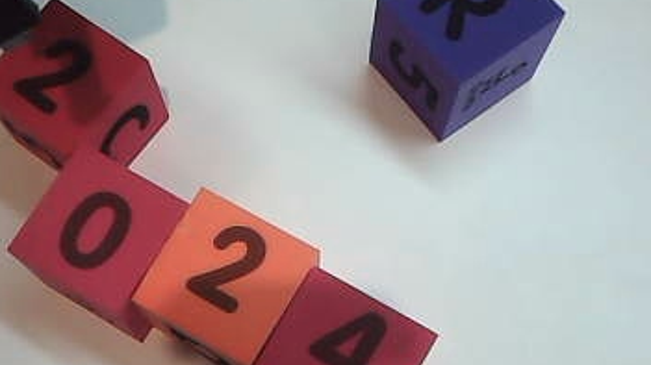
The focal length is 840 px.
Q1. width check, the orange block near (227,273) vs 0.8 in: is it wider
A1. Yes

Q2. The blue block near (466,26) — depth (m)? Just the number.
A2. 0.323

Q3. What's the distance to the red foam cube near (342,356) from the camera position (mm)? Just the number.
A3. 292

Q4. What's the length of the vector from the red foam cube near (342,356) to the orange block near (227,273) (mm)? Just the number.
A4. 50

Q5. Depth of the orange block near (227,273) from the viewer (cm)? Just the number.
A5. 30.3

